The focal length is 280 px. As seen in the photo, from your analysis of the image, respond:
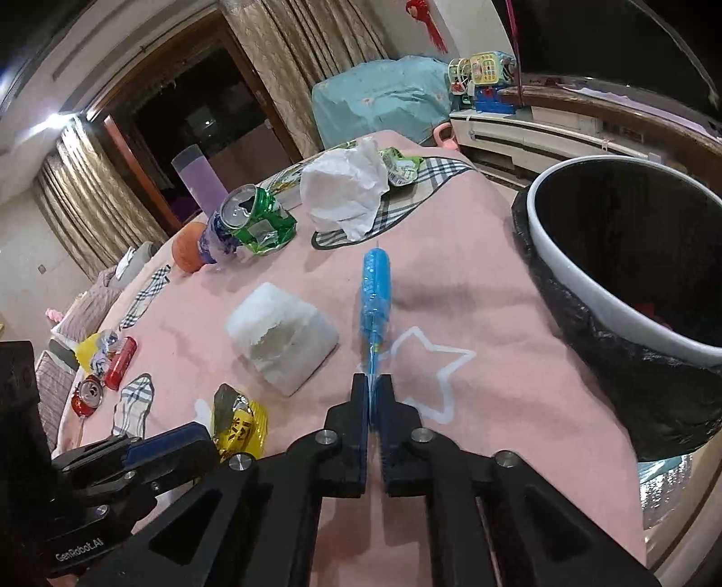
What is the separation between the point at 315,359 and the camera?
0.151 m

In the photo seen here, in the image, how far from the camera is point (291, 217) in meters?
0.294

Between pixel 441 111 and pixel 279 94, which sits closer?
pixel 441 111

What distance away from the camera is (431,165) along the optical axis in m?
0.286

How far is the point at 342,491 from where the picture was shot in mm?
65

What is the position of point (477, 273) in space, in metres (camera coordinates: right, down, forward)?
(0.064, -0.021, 0.151)

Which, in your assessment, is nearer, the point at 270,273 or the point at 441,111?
the point at 270,273

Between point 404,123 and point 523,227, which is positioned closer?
point 523,227

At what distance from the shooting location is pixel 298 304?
0.513ft

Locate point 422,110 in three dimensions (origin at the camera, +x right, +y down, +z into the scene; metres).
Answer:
(0.320, -1.138, 1.269)

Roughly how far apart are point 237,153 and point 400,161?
145.60 inches

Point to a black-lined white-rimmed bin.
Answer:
[631, 271]

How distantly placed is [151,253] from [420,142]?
231.9 cm

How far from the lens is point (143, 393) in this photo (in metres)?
0.230

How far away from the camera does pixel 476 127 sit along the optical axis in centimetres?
112.7

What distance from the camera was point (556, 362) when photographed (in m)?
0.098

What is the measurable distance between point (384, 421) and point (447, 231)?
15.3cm

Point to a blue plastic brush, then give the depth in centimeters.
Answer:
[374,289], 13.4 centimeters

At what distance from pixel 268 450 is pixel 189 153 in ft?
1.731
